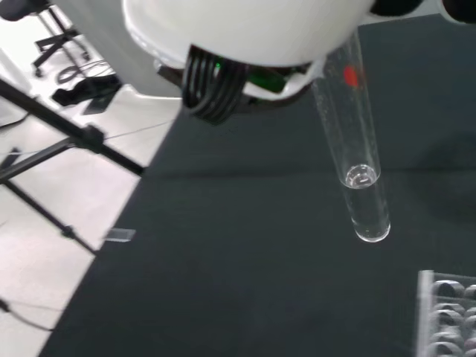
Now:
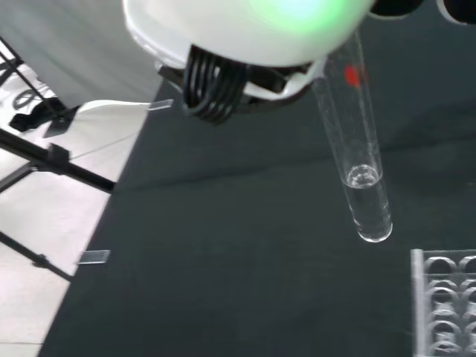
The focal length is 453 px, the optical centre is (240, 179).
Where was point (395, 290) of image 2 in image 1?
[402, 306]
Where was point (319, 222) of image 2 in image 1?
[336, 230]
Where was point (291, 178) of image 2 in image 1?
[315, 183]
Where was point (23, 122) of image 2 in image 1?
[64, 97]
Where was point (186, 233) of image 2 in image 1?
[206, 225]
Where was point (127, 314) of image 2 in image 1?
[142, 294]
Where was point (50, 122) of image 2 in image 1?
[90, 100]
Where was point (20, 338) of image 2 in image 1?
[40, 304]
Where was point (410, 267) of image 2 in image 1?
[418, 287]
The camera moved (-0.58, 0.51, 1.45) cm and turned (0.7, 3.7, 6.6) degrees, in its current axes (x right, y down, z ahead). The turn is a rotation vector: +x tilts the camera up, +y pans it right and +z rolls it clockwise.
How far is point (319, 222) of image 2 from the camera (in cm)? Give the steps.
Match in image 1: (336, 230)
Lens distortion: small
With the camera's turn undone = (336, 230) rotated by (-0.7, -3.7, -6.6) degrees = (311, 225)
Parallax in x = 311 - 319 = -8 px, too small to triangulate
Estimated depth: about 48.3 cm
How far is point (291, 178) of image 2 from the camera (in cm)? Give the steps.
Match in image 1: (315, 183)
Lens distortion: small
With the camera's turn undone = (315, 183) rotated by (-0.7, -3.7, -6.6) degrees = (286, 182)
Parallax in x = 286 - 291 = -5 px, too small to triangulate
Estimated depth: about 53.9 cm
